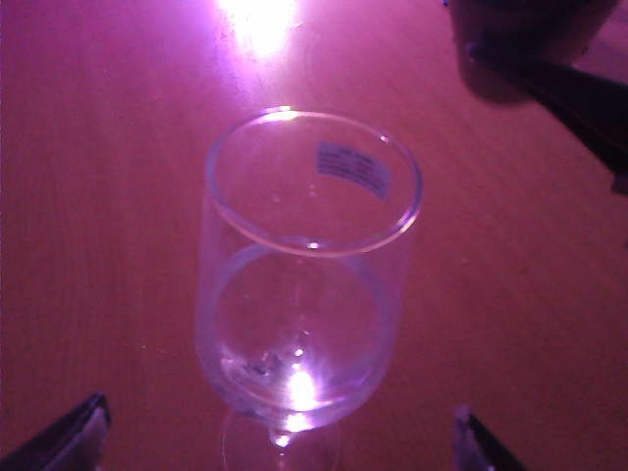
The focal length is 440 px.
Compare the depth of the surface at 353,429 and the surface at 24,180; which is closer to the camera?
The surface at 353,429 is in front.
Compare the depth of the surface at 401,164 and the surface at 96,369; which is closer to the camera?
The surface at 96,369 is in front.
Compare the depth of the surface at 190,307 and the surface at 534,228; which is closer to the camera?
The surface at 190,307 is in front.
